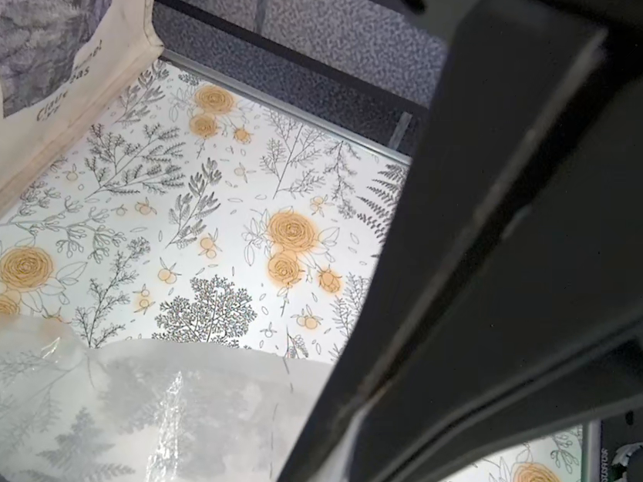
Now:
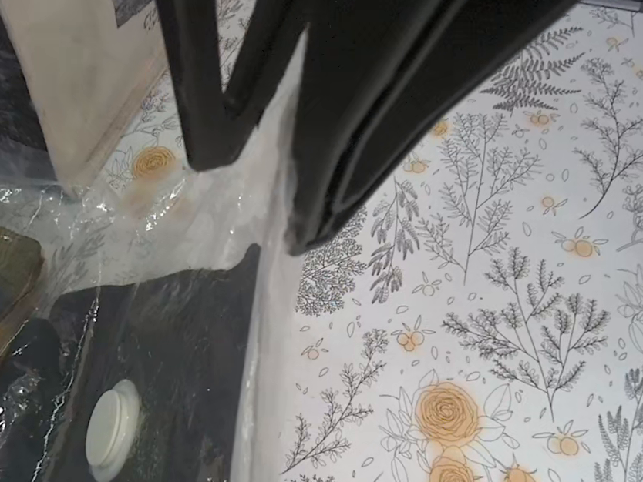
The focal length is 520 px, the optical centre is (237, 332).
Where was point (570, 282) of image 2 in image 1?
hidden
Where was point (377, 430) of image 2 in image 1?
out of view
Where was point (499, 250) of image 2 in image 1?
hidden
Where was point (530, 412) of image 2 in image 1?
out of view
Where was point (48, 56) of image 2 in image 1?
out of view
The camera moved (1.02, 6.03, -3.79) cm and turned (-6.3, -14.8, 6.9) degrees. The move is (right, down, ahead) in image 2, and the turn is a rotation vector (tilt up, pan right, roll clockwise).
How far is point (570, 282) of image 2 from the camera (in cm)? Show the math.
Same point in image 1: hidden, so can't triangulate
Estimated depth ≈ 35.7 cm
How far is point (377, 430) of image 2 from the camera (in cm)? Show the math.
Same point in image 1: out of view, so can't triangulate
Estimated depth ≈ 33.2 cm
